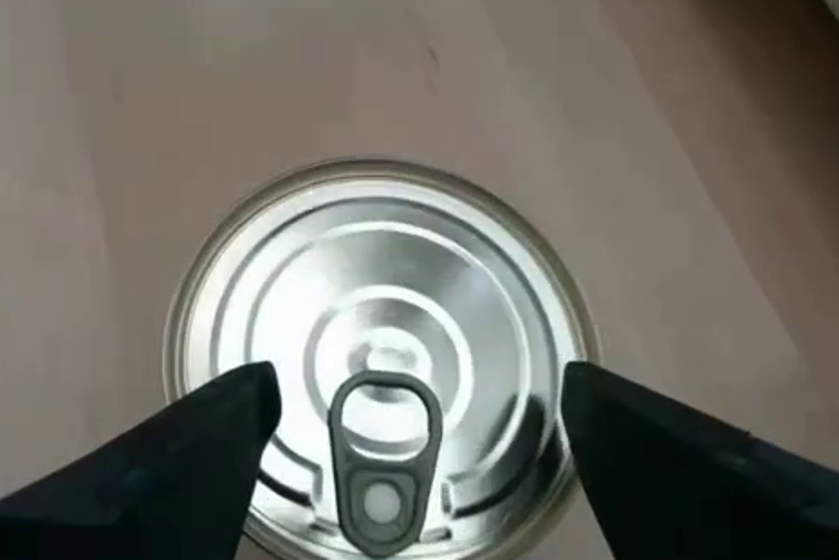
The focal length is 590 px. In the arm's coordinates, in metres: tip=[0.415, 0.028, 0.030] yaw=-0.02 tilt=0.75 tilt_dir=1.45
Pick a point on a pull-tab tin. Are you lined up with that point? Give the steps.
Pull-tab tin: pixel (374, 356)
Going straight down, the gripper lands at: (405, 407)
Error right in the image ≈ -0.006 m
Error up in the image ≈ 0.010 m
Image right, in the arm's axes = (cos(yaw), sin(yaw)) = (cos(-0.02), sin(-0.02)) = (1.000, -0.020)
Image up, in the arm's axes = (-sin(yaw), cos(yaw)) = (0.020, 1.000)
Move = error right × image right + error up × image up = -0.006 × (1.000, -0.020) + 0.010 × (0.020, 1.000) = (-0.006, 0.010) m
Target = tip + move = (0.415, 0.028) + (-0.006, 0.010) = (0.409, 0.038) m
Distance to move = √((-0.006)² + 0.010²) = 0.012 m
Lined up (within 0.02 m)? 0.012 < 0.02, so yes
